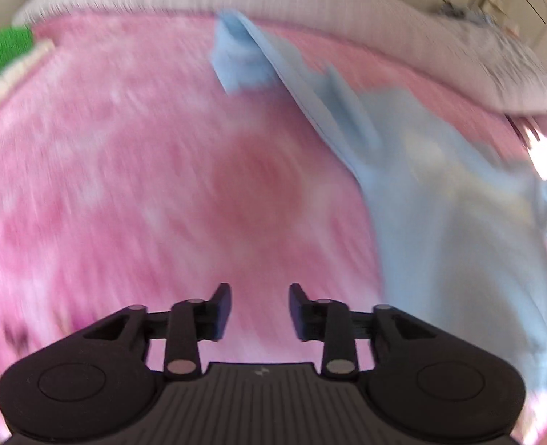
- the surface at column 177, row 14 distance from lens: 16.8 inches
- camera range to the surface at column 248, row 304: 7.5 inches
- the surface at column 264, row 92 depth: 13.0 inches
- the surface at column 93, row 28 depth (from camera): 14.1 inches
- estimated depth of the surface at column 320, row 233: 9.4 inches
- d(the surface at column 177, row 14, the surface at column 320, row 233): 21.6 inches
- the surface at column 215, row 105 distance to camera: 11.7 inches
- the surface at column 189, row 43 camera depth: 14.5 inches
